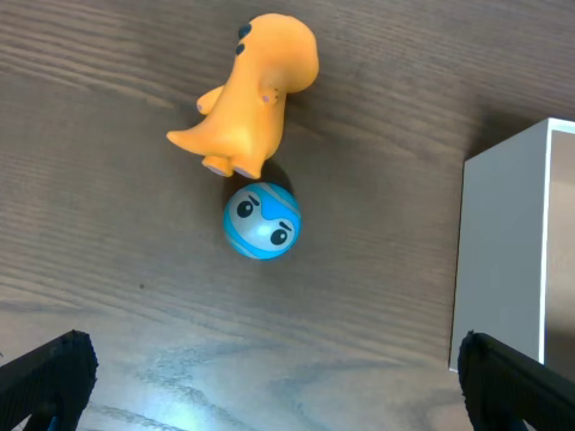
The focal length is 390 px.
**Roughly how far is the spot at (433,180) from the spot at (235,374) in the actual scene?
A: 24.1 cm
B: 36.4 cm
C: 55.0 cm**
A: 24.1 cm

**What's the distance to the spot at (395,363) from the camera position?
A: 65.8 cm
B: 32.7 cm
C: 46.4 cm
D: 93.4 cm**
B: 32.7 cm

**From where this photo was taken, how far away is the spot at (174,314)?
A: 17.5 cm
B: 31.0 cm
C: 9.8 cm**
B: 31.0 cm

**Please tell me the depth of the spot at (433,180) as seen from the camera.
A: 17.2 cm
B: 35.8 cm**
B: 35.8 cm

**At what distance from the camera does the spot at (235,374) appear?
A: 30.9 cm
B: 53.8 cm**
A: 30.9 cm

